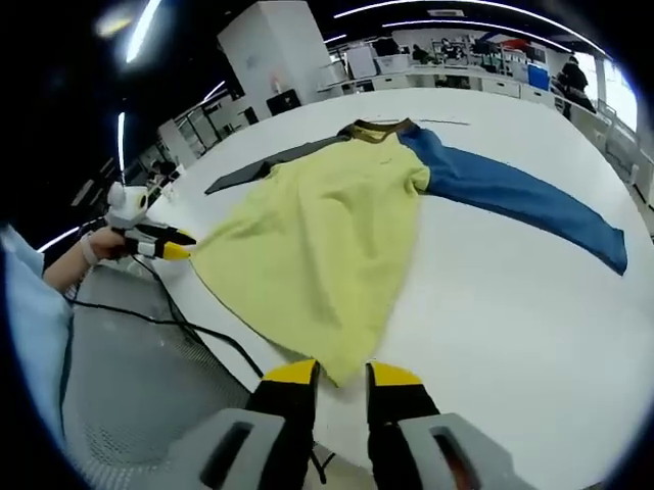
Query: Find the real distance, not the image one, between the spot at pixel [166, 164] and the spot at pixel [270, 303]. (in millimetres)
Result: Roughly 5816mm in a straight line.
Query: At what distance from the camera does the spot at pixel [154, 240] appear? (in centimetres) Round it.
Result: The spot at pixel [154, 240] sits about 26cm away.
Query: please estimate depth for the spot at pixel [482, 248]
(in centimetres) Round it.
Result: That's 17cm.
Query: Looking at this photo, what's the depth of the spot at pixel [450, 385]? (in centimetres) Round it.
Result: 11cm from the camera.
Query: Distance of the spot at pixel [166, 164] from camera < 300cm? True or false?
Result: False.
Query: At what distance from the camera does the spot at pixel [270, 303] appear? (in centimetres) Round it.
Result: Around 20cm.
